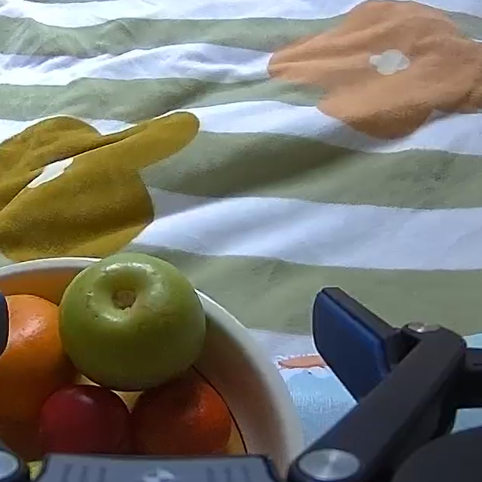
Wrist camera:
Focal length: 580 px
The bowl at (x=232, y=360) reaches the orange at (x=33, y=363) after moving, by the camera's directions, 75 millimeters left, 1 millimeter down and 2 millimeters back.
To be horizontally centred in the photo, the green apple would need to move right.
